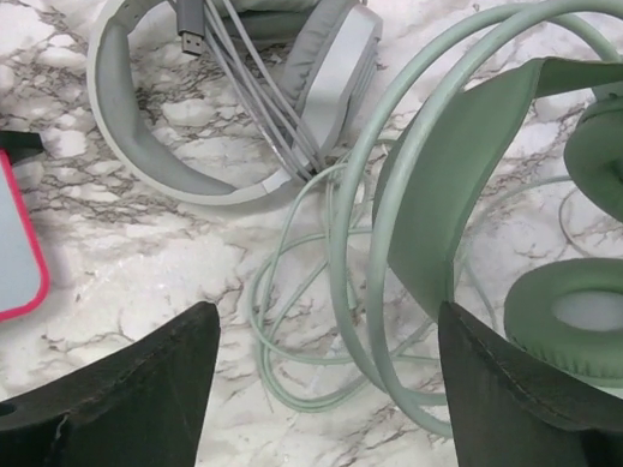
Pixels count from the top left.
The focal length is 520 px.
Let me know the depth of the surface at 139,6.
~0.380 meters.
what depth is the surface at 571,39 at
~0.461 meters.
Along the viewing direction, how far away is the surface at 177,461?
~0.112 meters.
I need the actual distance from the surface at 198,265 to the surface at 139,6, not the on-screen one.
~0.191 meters.
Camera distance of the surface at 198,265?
~0.409 meters.
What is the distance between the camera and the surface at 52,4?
~0.424 meters.
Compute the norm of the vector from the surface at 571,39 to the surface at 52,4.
~0.442 meters.
